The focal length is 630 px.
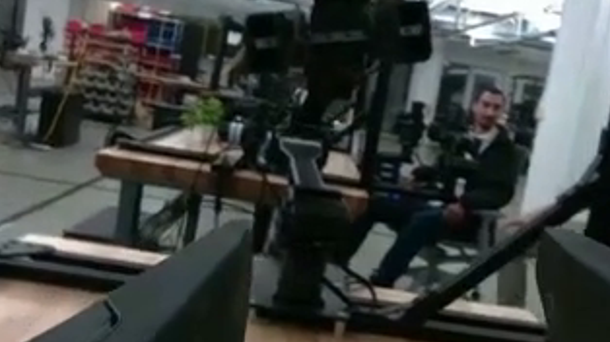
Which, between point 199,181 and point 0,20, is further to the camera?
point 0,20

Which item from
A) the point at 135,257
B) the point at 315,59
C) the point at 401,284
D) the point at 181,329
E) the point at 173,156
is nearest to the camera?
the point at 181,329

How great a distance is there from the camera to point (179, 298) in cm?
7.7

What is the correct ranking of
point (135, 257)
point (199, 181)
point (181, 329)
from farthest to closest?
point (199, 181), point (135, 257), point (181, 329)

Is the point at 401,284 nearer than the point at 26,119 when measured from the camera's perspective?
Yes

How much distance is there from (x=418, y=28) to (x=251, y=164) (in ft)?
4.191

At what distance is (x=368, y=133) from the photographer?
2.117m

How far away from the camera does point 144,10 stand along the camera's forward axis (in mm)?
5192

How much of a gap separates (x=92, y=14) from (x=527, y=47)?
11.406 ft

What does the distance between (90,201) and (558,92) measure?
3.053 m

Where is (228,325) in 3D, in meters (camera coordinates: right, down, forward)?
(-0.011, 0.023, 0.094)

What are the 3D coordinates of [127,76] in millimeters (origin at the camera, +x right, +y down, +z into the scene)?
(-1423, -764, 5147)

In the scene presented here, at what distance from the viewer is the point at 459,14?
484.7 cm

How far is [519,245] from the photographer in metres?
0.756

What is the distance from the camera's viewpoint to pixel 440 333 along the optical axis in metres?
0.778

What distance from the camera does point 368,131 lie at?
211.5 centimetres

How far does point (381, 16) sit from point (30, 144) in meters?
5.386

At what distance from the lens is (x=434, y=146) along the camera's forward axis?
120.21 inches

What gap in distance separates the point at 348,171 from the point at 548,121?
6.533 feet

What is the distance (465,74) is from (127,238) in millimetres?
3436

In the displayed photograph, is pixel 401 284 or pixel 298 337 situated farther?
pixel 401 284

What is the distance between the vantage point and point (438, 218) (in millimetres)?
3058

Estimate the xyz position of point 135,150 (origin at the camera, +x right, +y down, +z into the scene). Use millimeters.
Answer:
(-498, -62, 1891)
